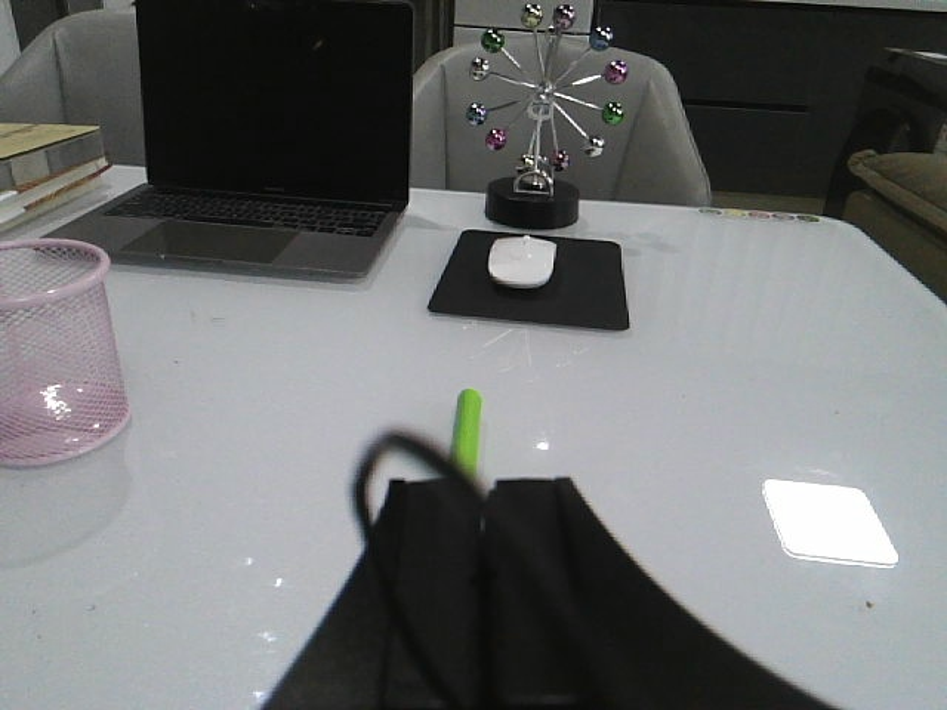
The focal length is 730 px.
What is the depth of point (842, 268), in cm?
72.1
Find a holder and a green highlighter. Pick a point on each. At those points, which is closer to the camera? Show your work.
Holder: pixel (55, 351), depth ~ 37.7 cm
Green highlighter: pixel (469, 429), depth ~ 42.5 cm
Compare the depths: 37.7 < 42.5
Closer to the camera: holder
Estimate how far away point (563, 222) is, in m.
0.796
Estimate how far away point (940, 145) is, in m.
1.658
